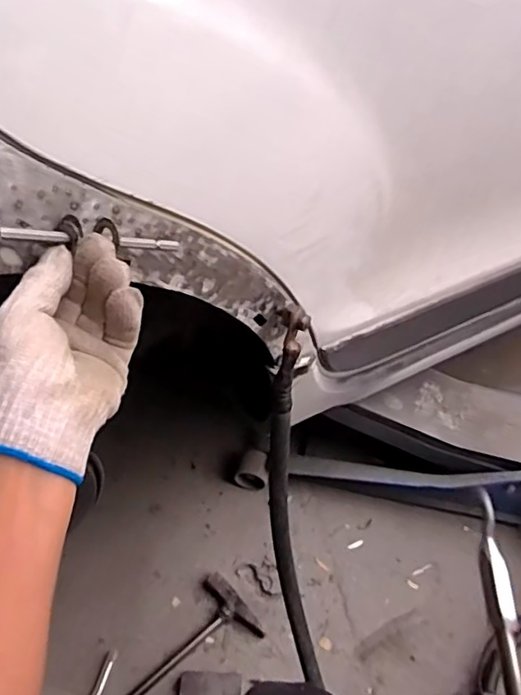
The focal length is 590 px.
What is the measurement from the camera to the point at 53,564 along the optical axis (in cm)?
31.7

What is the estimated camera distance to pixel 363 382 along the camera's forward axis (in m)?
0.776

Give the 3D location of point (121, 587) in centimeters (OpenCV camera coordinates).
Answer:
(-23.7, 40.8, 96.1)

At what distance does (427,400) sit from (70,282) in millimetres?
728

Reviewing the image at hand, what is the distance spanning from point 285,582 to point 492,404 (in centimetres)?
51.5

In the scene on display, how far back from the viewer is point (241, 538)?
1.000 meters

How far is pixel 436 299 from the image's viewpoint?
69.9 cm

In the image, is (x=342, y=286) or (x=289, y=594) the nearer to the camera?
(x=342, y=286)

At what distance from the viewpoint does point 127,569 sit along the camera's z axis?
0.978 meters

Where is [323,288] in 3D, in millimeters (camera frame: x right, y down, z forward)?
(61, -57, 588)

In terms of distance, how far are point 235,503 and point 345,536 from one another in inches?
7.90

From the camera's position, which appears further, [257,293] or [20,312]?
[257,293]

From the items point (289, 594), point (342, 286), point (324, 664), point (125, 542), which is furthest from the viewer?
point (125, 542)

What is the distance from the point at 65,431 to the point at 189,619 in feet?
2.358

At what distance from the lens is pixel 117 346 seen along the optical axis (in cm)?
36.9

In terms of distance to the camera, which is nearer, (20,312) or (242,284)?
(20,312)

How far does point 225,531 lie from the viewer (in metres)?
1.010

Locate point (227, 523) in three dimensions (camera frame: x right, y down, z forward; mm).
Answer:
(-59, 311, 1018)

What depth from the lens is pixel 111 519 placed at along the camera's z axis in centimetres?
102.2

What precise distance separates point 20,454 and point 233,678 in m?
0.693

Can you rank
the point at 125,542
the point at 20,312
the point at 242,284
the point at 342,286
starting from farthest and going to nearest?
the point at 125,542 → the point at 342,286 → the point at 242,284 → the point at 20,312

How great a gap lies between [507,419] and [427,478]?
15.7 centimetres

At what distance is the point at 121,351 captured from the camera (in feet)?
1.214
